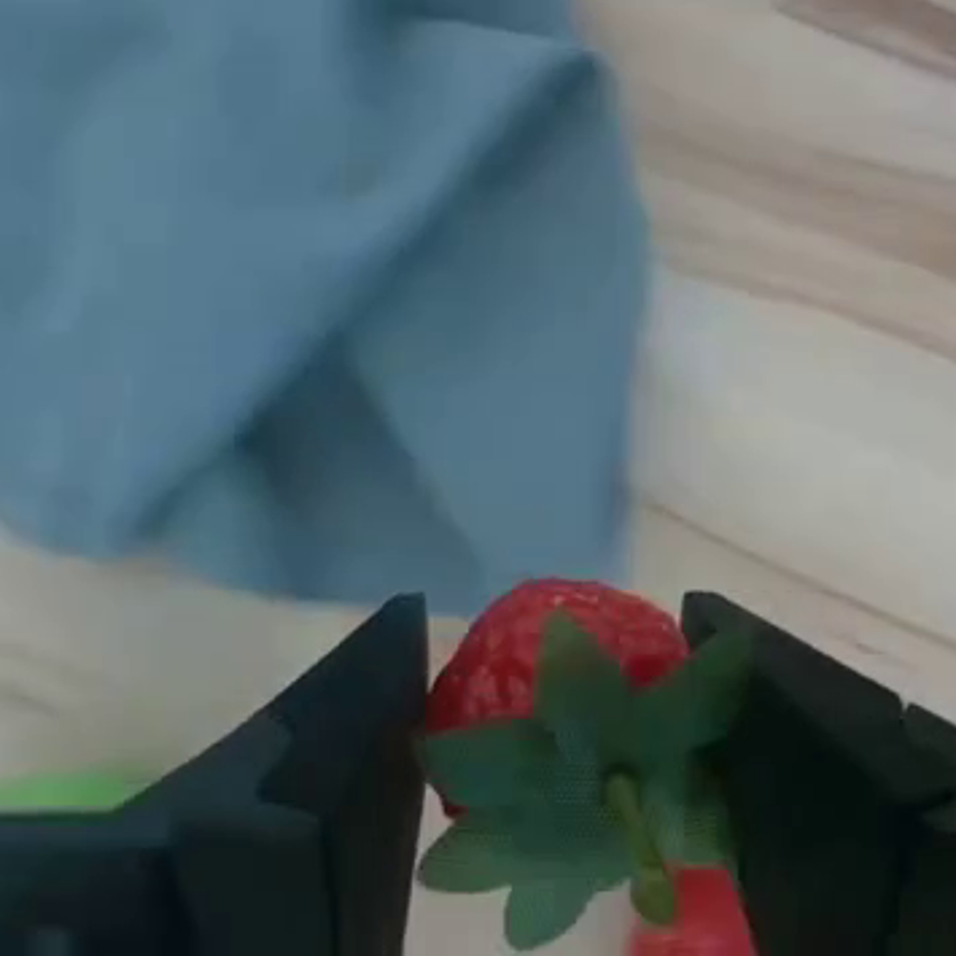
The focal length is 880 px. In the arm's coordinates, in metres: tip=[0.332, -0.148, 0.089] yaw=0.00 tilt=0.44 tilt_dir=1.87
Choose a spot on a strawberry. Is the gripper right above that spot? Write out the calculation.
Strawberry: pixel (548, 693)
Spot straight below the gripper: (556, 626)
Gap right in the image ≈ 0.000 m
Gap up in the image ≈ -0.004 m
Image right, in the arm's axes = (cos(yaw), sin(yaw)) = (cos(0.00), sin(0.00)) = (1.000, 0.000)
Image up, in the arm's axes = (-sin(yaw), cos(yaw)) = (0.000, 1.000)
Move = gap right × image right + gap up × image up = 0.000 × (1.000, 0.000) + (-0.004) × (0.000, 1.000) = (0.000, -0.004) m
New position = tip + move = (0.332, -0.148) + (0.000, -0.004) = (0.332, -0.152) m
Distance to move = √(0.000² + (-0.004)²) = 0.004 m
Lined up (within 0.02 m)? 0.004 < 0.02, so yes
